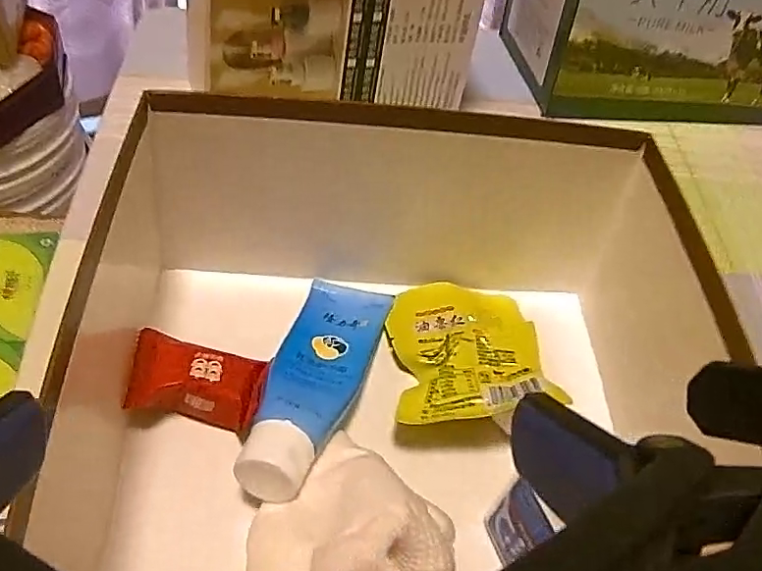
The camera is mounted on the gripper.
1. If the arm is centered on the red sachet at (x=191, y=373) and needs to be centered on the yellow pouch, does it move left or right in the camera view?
right
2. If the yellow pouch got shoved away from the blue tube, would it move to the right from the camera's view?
yes
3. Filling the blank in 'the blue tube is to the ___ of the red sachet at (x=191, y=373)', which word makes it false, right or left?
left
